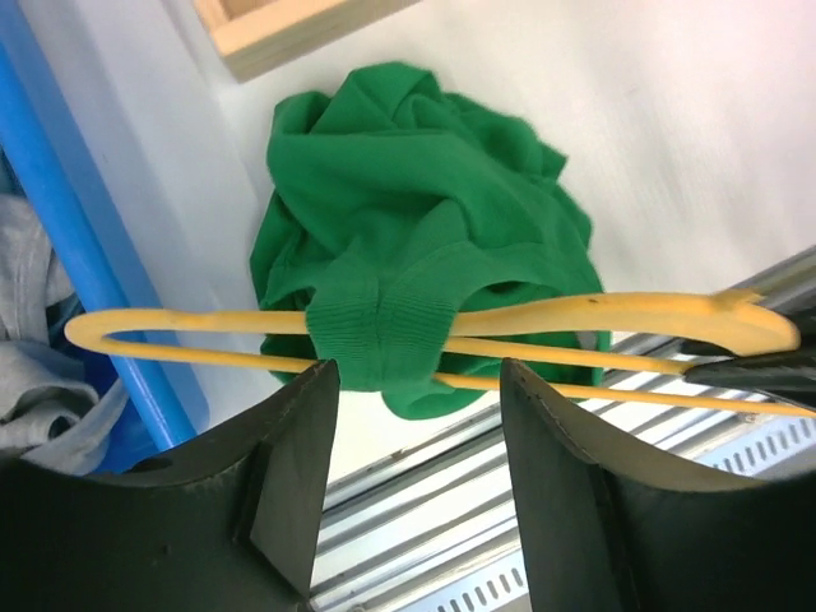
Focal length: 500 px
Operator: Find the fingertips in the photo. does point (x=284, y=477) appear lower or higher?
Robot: Lower
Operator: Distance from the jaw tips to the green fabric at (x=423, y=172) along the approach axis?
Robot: 14.5 cm
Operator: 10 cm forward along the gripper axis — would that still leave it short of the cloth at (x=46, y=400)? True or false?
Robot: False
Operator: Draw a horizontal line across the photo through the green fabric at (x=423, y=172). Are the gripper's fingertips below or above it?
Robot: Below
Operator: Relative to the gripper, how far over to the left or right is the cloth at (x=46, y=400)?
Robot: Left: 21.4 cm
